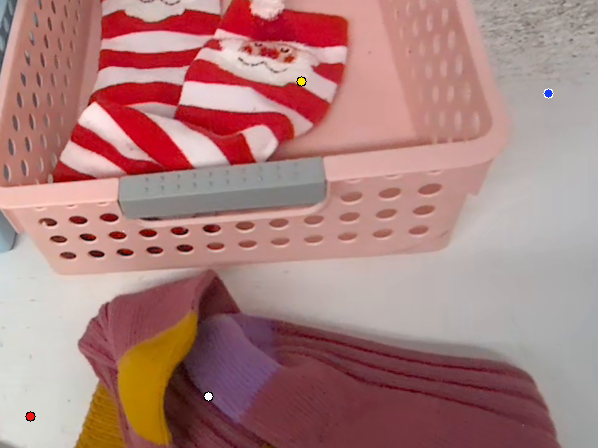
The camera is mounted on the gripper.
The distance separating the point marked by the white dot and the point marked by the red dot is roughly 10 cm.
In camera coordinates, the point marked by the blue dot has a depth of 38 cm.
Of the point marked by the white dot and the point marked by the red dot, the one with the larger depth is the point marked by the red dot.
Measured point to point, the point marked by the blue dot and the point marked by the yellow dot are 12 cm apart.
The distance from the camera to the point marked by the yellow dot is 36 cm.
